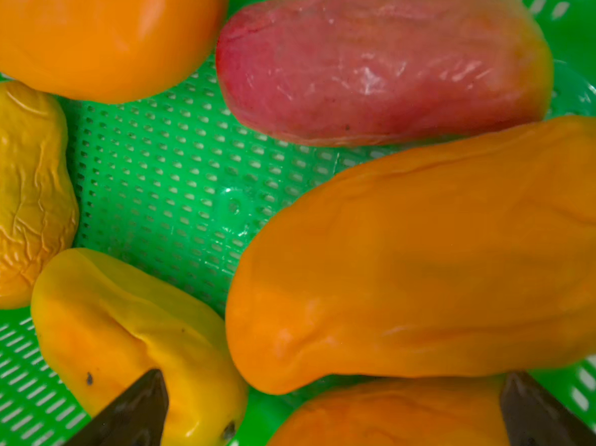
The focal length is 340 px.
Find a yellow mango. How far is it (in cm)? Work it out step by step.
Pixel: (117, 323)
Edges: (32, 298), (245, 410)
Apparent size = √((245 - 32)² + (410 - 298)²) = 241 px
Actual size ≈ 11.9 cm
Depth = focal length · actual size / apparent size = 340 · 11.9 / 241 = 16.8 cm
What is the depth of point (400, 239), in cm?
9.5
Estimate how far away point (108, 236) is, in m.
0.21
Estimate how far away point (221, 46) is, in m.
0.14
